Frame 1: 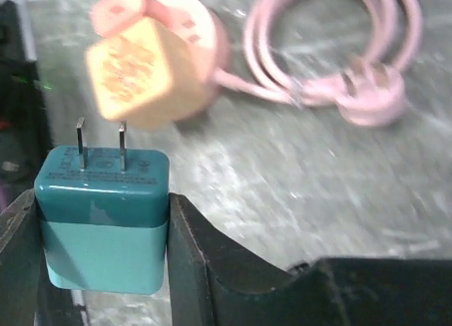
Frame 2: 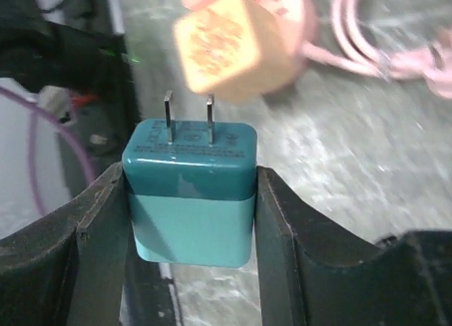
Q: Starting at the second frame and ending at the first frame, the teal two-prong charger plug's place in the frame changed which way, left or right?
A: Left.
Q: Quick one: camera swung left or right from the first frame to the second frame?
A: Left.
